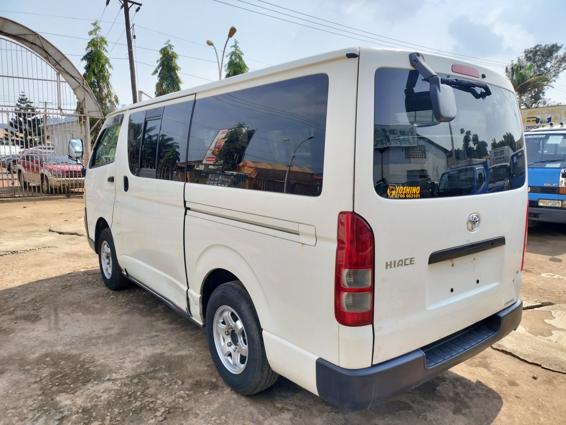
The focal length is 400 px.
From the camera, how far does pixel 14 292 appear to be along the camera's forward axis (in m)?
4.92

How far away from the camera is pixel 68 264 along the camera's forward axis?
6.07 meters

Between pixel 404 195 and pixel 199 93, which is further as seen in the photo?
pixel 199 93

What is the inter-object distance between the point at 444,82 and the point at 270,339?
1750mm

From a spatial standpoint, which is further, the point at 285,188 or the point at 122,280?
the point at 122,280

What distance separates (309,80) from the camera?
2.15 m

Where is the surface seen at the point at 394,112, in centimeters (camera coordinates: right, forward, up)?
(56, 201, 50)

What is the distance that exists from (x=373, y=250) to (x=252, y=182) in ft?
2.93

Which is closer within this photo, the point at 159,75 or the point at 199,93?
the point at 199,93

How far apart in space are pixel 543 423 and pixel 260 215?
2.17m

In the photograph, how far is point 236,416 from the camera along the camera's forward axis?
2.52m

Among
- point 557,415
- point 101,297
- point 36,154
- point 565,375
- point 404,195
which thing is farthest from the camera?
point 36,154

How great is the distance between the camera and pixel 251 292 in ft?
8.00

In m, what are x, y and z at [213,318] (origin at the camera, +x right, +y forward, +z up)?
(-0.50, 2.88, -0.76)

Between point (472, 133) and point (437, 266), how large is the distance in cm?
84

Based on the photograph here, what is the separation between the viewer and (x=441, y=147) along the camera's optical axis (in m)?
2.20

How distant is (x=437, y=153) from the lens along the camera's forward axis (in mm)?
2178

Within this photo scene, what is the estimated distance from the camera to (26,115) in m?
13.5

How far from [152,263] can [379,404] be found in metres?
2.37

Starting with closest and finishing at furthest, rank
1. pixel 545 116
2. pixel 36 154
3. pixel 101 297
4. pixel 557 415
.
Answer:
pixel 557 415 → pixel 101 297 → pixel 36 154 → pixel 545 116

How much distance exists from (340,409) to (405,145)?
1.74 metres

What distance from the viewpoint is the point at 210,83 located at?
2.92 metres

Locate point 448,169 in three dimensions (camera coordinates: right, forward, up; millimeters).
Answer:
(921, 2229, 239)
